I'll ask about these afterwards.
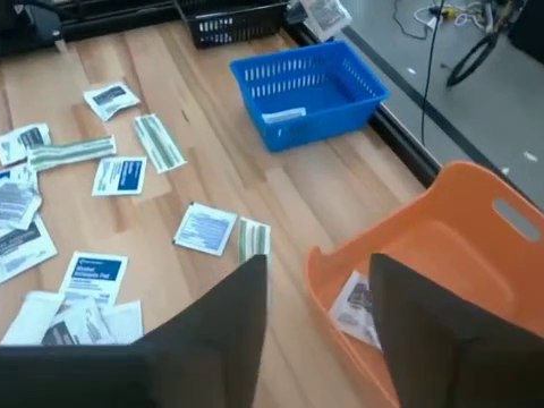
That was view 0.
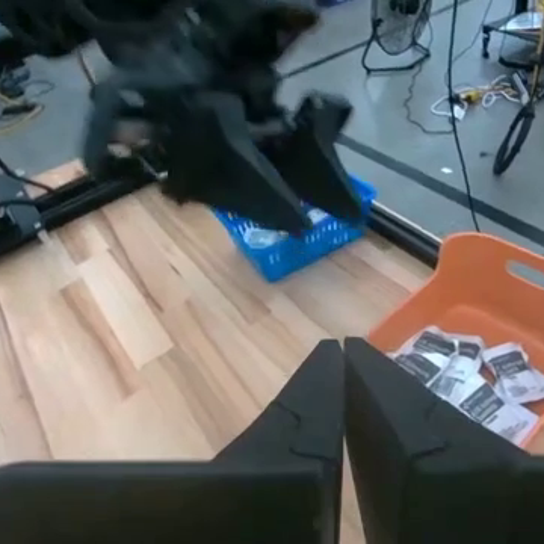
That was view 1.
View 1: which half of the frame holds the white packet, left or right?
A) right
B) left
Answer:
A)
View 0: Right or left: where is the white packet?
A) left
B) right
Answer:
A)
